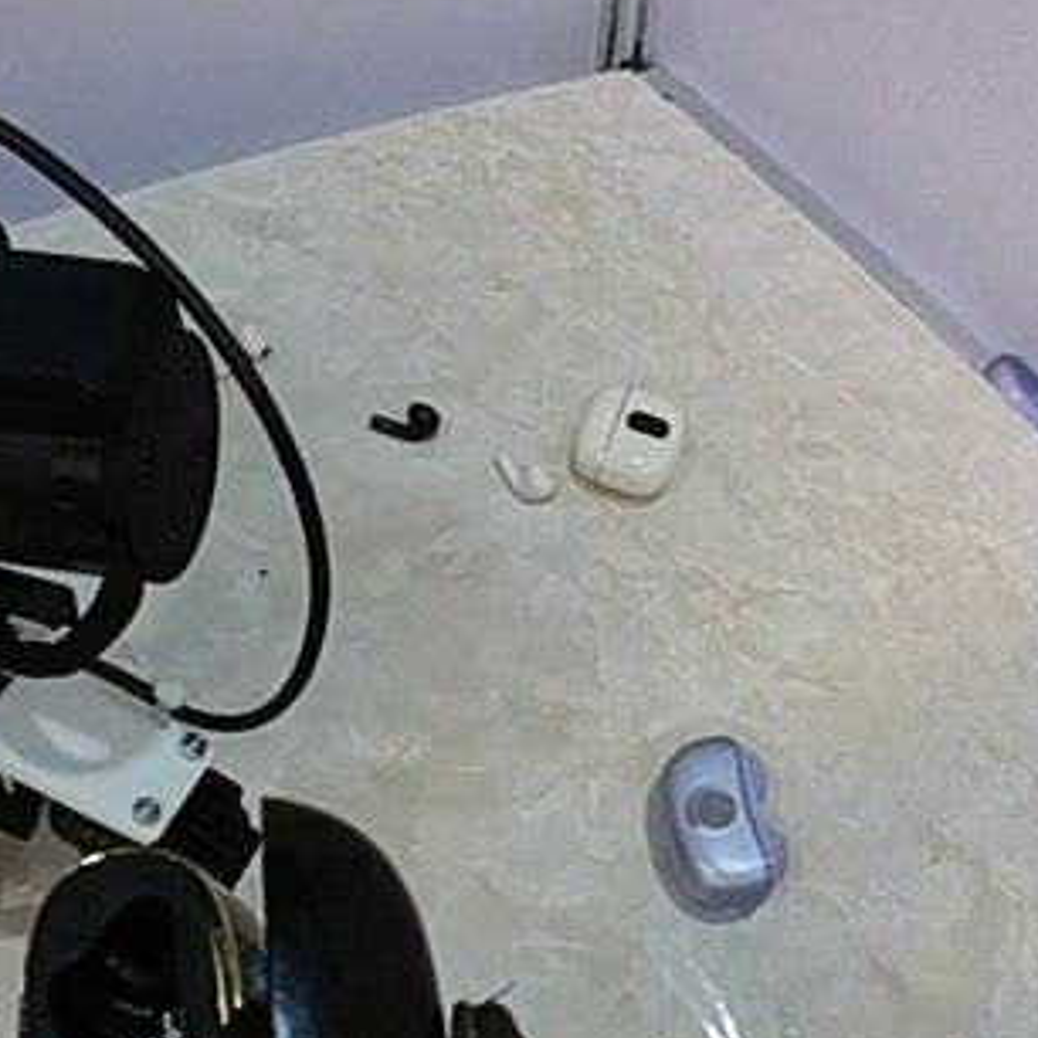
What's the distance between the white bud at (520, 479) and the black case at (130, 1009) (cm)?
40.8 centimetres
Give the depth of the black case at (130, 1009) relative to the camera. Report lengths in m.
0.103 metres
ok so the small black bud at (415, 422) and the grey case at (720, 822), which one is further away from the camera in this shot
the small black bud
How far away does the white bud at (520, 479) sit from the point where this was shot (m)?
0.498 metres
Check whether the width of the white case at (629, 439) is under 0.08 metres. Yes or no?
yes
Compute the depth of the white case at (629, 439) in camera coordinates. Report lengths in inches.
19.1 inches
